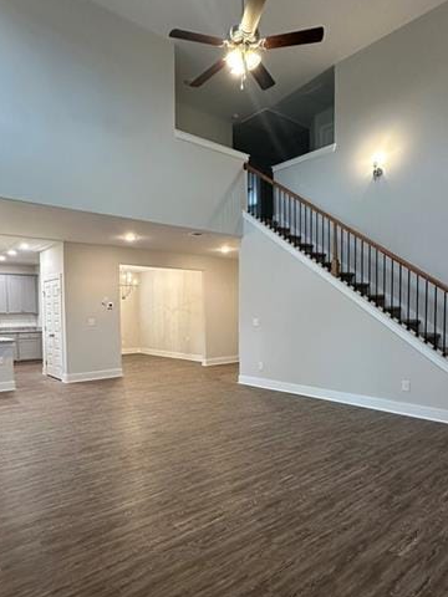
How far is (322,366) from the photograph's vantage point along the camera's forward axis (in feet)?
21.0

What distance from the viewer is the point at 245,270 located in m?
7.58

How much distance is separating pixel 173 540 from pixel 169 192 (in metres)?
5.24

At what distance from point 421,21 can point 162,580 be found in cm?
828

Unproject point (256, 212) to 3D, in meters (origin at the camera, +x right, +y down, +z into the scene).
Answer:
(0.59, -1.66, 8.19)

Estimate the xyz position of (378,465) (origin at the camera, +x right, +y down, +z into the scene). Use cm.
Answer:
(139, 155, 373)

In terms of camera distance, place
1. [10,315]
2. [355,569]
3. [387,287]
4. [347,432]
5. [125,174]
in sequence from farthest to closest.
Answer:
[10,315], [387,287], [125,174], [347,432], [355,569]

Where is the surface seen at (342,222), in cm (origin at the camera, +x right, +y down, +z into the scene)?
(213, -136, 788)

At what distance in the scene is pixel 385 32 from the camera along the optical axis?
7.34m

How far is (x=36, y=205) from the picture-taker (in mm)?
5003

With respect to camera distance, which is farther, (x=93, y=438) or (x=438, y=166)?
(x=438, y=166)

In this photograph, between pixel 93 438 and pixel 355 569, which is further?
pixel 93 438

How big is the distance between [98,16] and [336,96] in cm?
439

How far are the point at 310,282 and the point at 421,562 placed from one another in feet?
15.2

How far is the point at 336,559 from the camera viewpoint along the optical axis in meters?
2.28

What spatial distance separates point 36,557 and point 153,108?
616 centimetres

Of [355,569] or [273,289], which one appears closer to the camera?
[355,569]

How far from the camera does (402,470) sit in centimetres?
364

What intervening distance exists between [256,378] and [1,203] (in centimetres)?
497

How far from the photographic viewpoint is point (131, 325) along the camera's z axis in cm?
1189

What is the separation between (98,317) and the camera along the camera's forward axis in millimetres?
7873

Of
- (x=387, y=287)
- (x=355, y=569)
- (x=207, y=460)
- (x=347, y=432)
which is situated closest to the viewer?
(x=355, y=569)

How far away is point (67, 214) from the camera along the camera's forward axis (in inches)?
218
